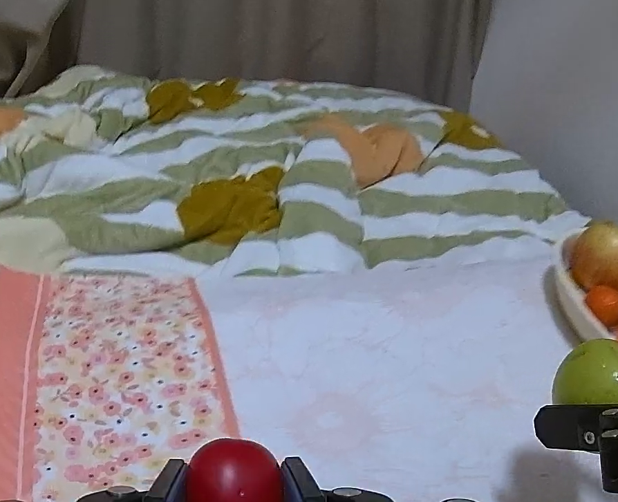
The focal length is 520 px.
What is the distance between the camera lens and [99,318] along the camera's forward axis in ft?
1.006

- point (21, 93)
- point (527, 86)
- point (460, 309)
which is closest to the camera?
point (460, 309)

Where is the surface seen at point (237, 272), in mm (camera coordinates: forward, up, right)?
(613, -25, -85)

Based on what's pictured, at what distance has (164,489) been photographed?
4.28 inches

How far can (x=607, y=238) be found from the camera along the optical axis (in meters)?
0.380

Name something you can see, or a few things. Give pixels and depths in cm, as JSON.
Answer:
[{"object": "small red fruit", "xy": [234, 496], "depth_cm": 12.5}, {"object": "rumpled green-striped quilt", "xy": [98, 171], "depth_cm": 75.4}, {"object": "orange floral cloth", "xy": [98, 371], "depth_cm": 26.7}]

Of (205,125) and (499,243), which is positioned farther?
(205,125)

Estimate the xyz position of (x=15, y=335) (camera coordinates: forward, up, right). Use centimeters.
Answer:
(28.0, -4.7, -18.1)

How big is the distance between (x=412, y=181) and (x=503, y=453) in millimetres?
708

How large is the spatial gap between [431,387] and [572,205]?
1.026m

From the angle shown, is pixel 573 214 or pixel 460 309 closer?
pixel 460 309

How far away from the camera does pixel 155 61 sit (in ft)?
4.184

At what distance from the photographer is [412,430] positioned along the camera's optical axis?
0.880ft

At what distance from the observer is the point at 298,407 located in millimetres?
270

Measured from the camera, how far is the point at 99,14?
3.641 ft

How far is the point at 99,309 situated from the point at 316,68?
4.079ft

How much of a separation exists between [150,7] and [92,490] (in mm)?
1262

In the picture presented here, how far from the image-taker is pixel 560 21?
3.461ft
